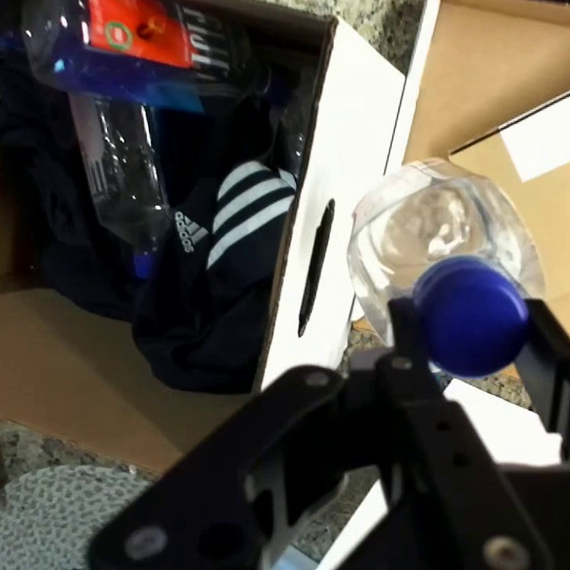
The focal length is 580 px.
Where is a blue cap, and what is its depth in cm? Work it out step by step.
Position in the image: (467, 298)
Edges: (457, 257), (490, 374)
Size in pixels = √((490 − 457)² + (374 − 257)²) = 122 px
True size ≈ 3.3 cm
Distance from the camera = focal length × true size ÷ size in pixels = 580 × 3.3 ÷ 122 = 15.7 cm
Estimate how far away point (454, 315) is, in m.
0.15
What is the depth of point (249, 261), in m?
0.45
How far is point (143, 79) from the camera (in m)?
0.38
